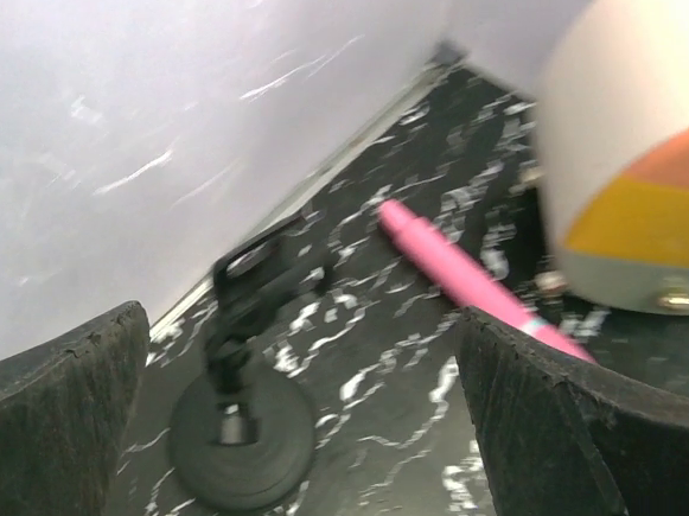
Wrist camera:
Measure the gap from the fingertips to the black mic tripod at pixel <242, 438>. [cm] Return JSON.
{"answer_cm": 14.2}
